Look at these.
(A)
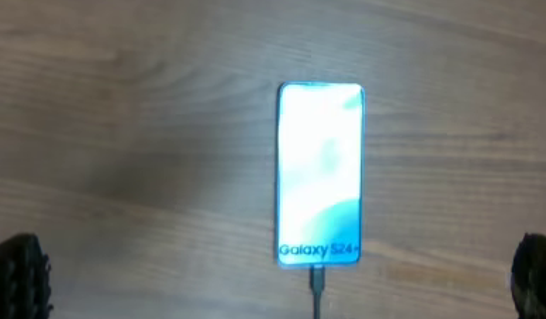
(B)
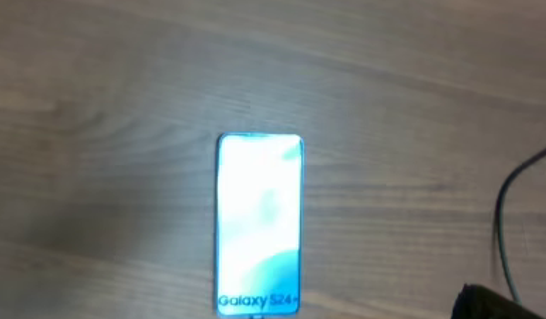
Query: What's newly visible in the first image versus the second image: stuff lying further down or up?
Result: down
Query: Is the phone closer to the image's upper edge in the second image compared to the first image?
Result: no
